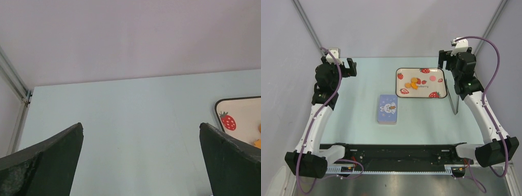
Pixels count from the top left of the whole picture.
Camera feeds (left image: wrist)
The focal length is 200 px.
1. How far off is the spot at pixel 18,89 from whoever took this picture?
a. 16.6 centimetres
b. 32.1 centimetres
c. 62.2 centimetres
c
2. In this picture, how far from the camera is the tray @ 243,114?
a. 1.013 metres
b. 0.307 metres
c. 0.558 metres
c
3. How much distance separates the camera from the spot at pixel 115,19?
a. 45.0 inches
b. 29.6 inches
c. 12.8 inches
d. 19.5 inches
d
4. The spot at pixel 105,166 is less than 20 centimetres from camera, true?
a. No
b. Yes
a
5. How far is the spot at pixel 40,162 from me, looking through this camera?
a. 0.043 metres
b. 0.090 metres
b
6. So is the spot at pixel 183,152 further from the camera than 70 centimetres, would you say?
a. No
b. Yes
a
